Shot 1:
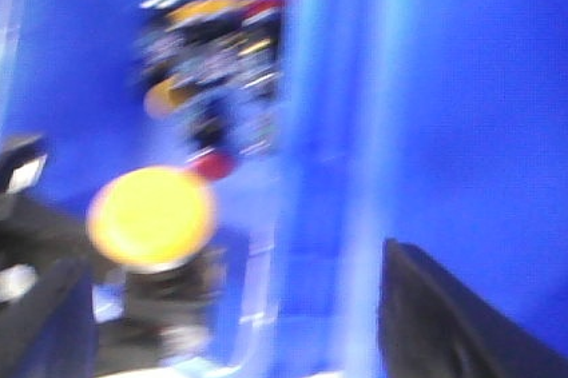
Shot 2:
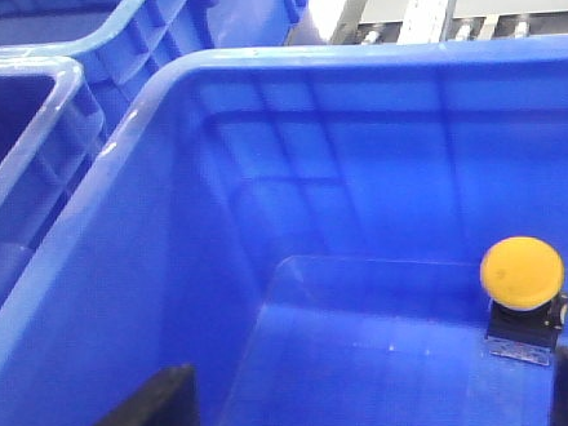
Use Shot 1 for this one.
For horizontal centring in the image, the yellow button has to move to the right.
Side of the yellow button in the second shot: right.
